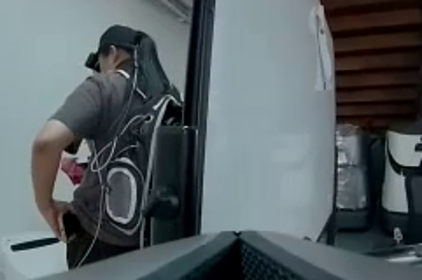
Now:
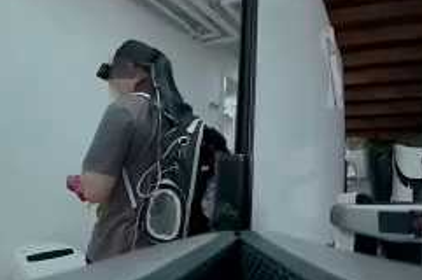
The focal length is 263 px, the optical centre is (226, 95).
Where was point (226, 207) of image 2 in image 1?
[164, 192]
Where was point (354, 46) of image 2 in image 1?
[347, 31]
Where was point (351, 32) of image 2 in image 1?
[343, 17]
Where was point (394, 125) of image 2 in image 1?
[388, 111]
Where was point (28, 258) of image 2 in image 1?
[13, 247]
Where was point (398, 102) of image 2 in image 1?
[391, 89]
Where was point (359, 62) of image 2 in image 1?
[352, 47]
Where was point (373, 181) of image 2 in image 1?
[366, 167]
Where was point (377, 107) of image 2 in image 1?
[370, 94]
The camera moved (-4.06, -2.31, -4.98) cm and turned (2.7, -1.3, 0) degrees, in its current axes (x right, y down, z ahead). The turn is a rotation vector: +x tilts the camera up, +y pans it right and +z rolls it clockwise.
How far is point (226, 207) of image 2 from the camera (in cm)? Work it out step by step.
In image 1: (164, 192)
Lens distortion: too large to triangulate
Estimated depth ≈ 22.8 cm
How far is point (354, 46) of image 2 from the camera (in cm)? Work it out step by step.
In image 1: (347, 31)
Lens distortion: too large to triangulate
Estimated depth ≈ 271.8 cm
